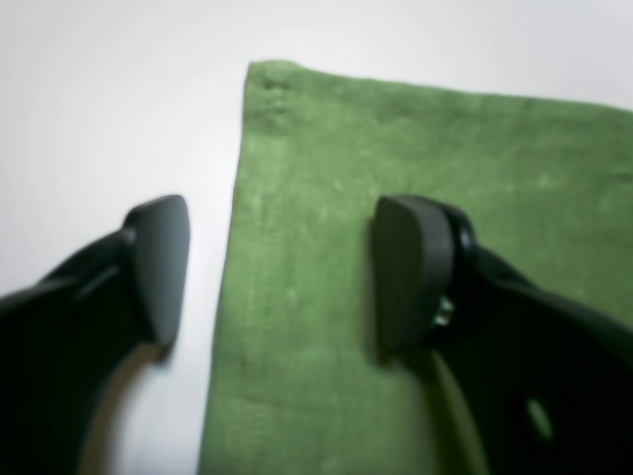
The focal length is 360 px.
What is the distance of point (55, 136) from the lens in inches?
4.57

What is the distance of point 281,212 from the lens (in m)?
0.116

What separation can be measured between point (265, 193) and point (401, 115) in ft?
0.189

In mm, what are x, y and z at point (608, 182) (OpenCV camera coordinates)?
(104, -20, 136)

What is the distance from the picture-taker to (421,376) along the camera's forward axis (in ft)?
0.343

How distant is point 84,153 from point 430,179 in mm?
120

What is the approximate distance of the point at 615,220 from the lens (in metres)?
0.133

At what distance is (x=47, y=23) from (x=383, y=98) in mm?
132

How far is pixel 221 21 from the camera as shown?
135 mm

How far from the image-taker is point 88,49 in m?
0.127

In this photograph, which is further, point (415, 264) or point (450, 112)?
point (450, 112)

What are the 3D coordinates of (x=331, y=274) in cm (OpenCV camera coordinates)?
(0.4, 1.1, 10.5)

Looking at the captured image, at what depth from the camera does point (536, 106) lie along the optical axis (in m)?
0.138

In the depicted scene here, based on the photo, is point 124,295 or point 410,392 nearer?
point 124,295

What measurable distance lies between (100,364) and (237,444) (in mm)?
47

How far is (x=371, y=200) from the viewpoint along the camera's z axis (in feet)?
0.408

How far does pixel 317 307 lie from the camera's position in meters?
0.102

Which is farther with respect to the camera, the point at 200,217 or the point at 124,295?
the point at 200,217

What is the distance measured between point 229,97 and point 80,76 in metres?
0.056

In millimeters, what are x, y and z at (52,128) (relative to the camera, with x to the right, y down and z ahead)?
(-92, -38, 117)

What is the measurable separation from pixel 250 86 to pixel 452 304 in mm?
98
